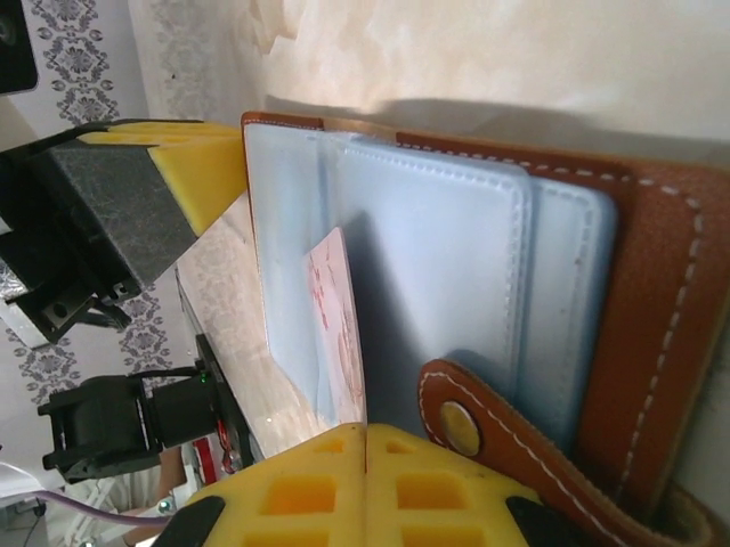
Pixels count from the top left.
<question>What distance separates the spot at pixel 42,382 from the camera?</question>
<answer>64.3 centimetres</answer>
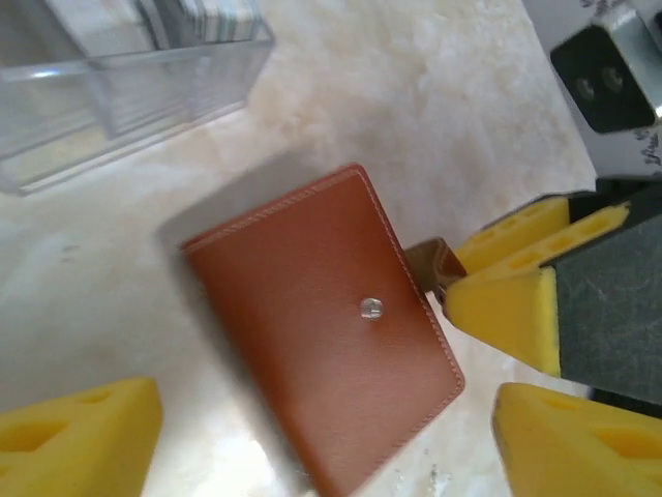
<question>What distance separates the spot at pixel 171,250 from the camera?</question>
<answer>13.9 centimetres</answer>
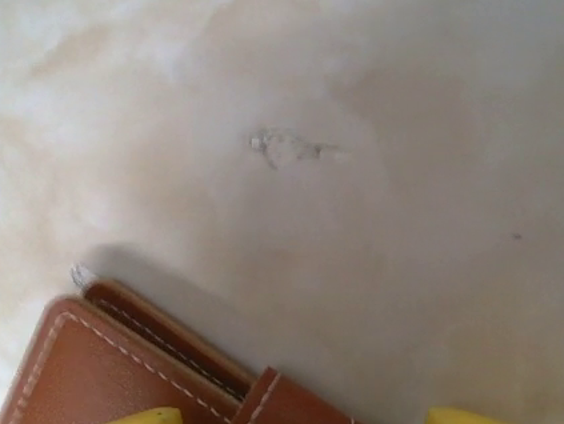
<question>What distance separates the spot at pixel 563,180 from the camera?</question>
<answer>8.2 centimetres</answer>
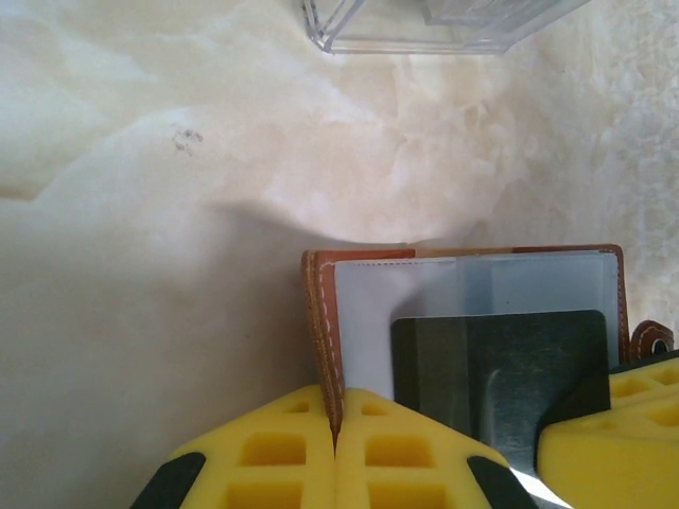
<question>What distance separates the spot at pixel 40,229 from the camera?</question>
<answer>6.8 centimetres</answer>
